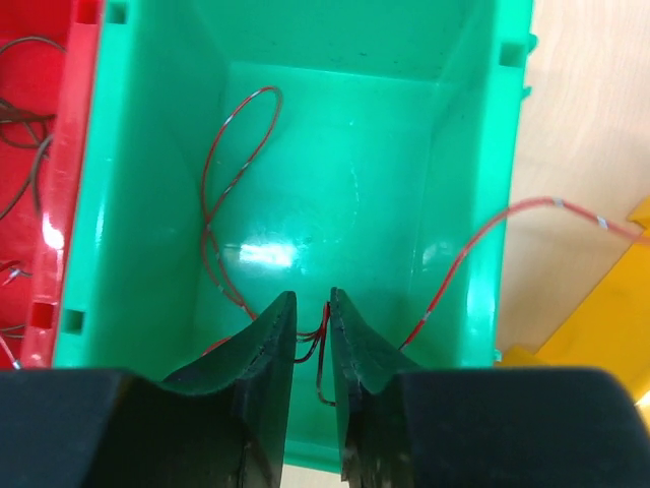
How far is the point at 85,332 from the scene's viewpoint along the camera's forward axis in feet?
0.364

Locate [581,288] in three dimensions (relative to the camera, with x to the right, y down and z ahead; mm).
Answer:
(115, 19, 179)

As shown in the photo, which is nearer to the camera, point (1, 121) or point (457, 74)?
point (457, 74)

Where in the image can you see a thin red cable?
(215, 173)

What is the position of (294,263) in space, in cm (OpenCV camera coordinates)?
(-1.5, 0.8, 18.3)

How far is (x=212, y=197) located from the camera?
182 mm

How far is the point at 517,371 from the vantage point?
34 millimetres

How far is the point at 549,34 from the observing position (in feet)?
0.605

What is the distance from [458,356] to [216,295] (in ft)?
0.381

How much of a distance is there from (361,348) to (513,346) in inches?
4.72

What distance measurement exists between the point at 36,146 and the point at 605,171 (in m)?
0.267

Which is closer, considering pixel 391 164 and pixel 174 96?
pixel 174 96

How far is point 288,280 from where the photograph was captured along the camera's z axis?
7.20 inches

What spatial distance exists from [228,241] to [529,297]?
0.139 m

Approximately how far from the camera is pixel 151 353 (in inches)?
5.77

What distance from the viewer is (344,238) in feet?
0.596

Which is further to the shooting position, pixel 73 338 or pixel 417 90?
pixel 417 90

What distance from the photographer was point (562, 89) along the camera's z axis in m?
0.183
